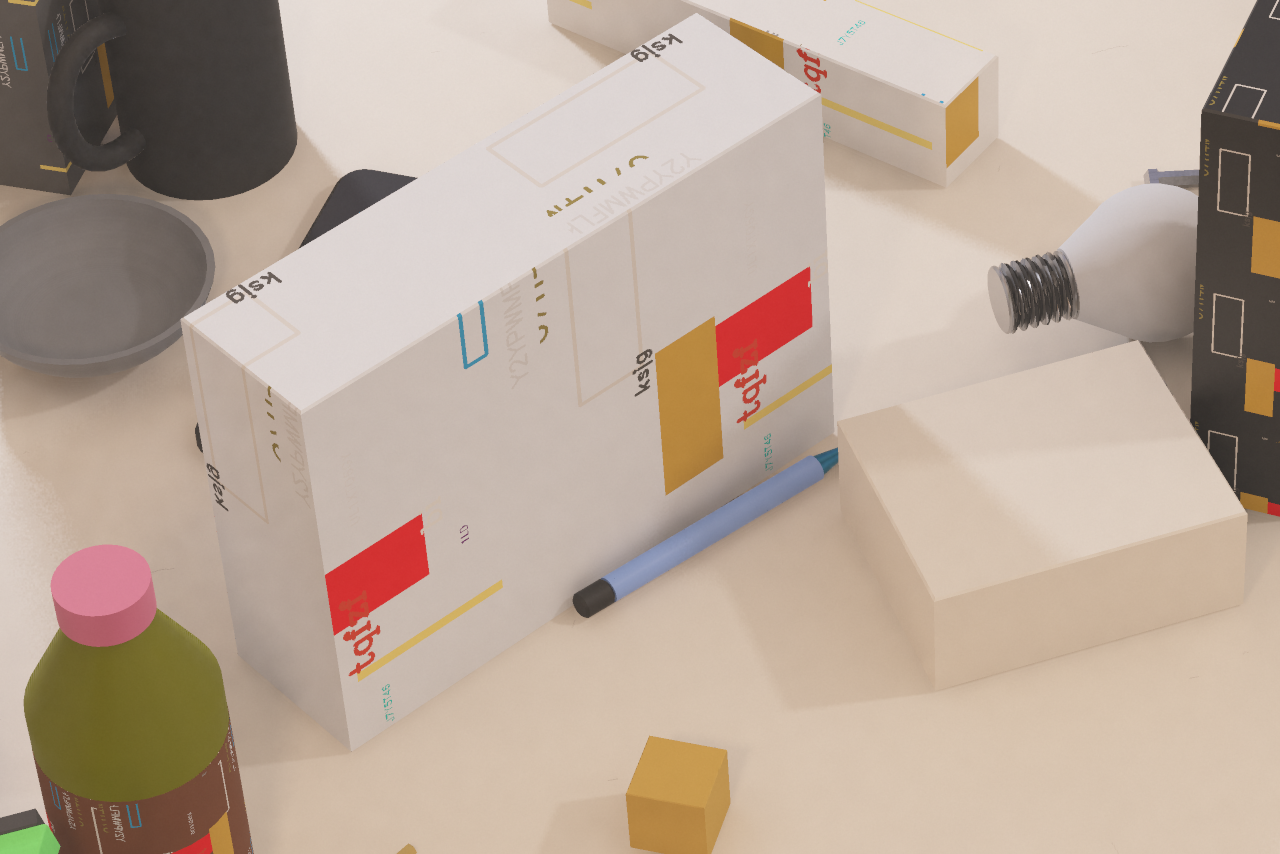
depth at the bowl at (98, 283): 5 feet
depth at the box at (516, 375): 5 feet
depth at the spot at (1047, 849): 5 feet
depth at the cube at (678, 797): 5 feet
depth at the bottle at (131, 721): 4 feet
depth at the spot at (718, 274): 5 feet
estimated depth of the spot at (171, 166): 6 feet
